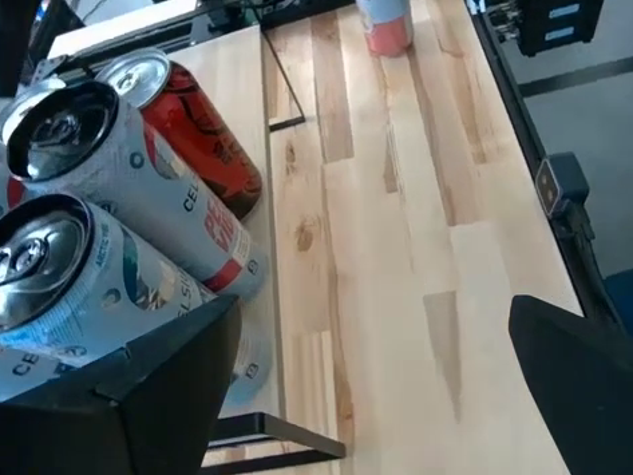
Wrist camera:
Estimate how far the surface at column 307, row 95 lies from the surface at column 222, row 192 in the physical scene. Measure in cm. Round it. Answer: 35 cm
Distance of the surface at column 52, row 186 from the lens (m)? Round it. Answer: 0.18 m
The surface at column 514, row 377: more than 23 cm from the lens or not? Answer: yes
